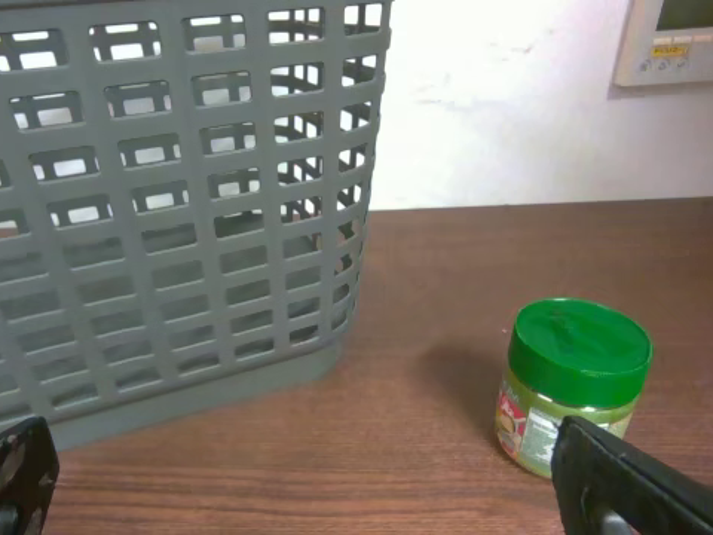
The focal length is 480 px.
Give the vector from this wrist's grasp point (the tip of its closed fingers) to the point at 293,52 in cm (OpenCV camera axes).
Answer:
(-1.8, -13.0, 11.7)

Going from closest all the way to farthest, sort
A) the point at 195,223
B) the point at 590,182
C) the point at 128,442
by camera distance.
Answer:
the point at 195,223
the point at 128,442
the point at 590,182

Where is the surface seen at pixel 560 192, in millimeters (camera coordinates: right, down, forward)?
(260, -96, 646)

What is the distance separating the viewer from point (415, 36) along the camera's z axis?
1.748 feet

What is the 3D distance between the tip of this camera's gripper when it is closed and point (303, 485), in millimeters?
208

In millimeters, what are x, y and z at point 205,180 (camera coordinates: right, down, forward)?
(-73, -42, 227)

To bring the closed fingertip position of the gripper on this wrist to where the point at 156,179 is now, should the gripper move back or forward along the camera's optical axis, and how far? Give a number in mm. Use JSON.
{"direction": "forward", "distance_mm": 122}

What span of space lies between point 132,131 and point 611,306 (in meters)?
0.407

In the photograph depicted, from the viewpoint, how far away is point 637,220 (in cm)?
59.5

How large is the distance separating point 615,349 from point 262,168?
0.201 m

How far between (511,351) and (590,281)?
0.784 feet

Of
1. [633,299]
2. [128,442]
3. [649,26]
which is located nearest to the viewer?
[128,442]

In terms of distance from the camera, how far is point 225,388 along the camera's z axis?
321 mm

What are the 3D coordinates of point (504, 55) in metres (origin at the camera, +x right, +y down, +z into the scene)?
(0.163, -0.236, 0.552)

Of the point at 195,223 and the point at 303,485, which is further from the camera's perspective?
the point at 303,485

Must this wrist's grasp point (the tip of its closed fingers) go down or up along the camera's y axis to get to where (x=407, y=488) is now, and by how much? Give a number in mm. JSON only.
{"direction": "down", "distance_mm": 92}

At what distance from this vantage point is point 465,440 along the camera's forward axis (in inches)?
12.21

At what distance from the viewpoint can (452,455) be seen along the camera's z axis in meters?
0.300

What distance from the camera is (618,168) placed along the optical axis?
0.636m

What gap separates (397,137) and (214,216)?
1.282ft

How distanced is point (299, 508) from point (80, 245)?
0.183 m

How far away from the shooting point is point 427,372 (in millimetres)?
364

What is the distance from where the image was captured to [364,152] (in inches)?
10.72

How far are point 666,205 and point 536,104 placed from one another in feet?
0.698

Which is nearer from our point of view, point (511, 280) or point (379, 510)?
point (379, 510)

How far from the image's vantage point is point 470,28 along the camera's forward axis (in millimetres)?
534

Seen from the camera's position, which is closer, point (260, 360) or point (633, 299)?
point (260, 360)
